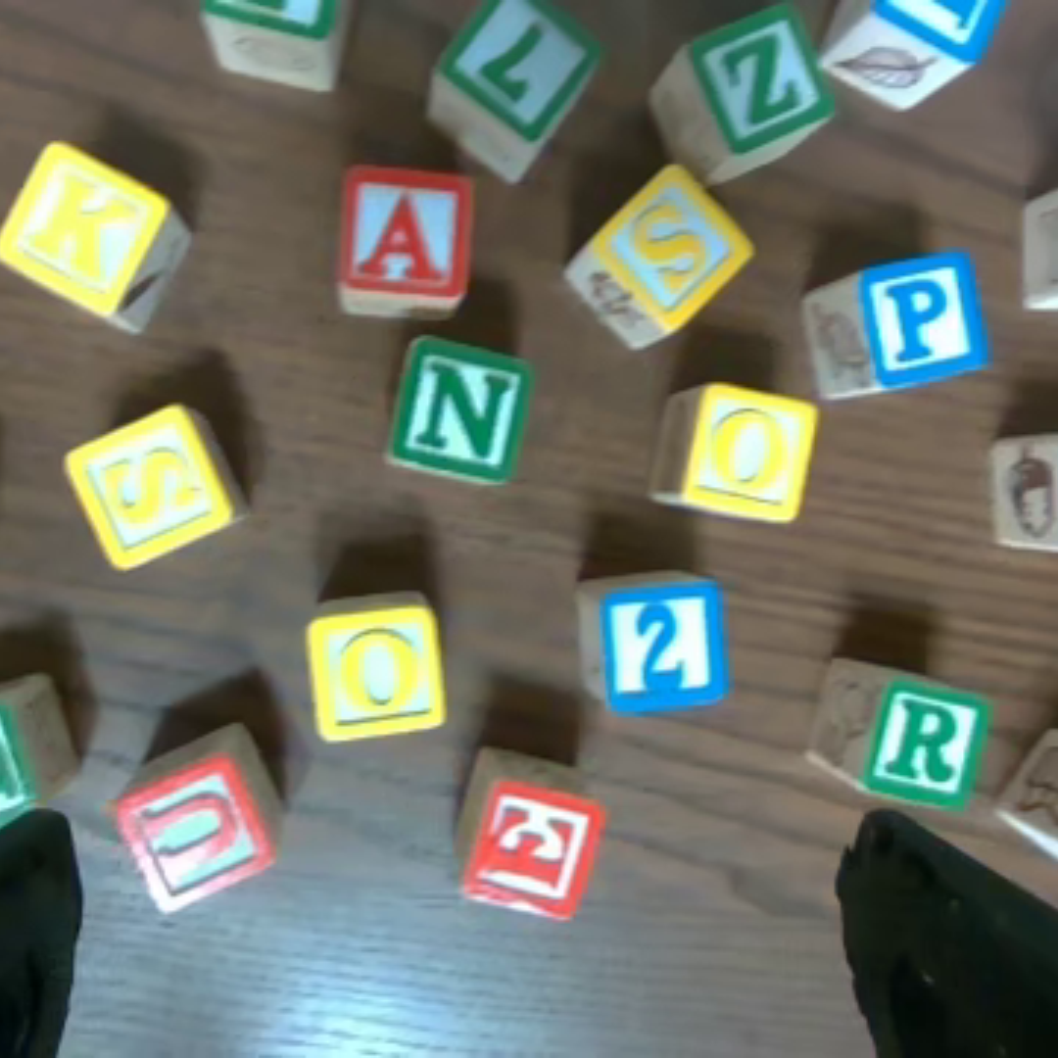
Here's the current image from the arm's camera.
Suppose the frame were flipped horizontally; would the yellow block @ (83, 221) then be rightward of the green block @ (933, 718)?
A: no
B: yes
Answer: B: yes
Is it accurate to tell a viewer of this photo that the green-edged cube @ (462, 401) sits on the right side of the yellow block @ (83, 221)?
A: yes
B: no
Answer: A: yes
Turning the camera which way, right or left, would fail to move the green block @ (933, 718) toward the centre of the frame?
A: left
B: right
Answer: A: left
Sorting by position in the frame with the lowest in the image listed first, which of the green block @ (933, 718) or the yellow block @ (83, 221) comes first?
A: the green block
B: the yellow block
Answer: A: the green block
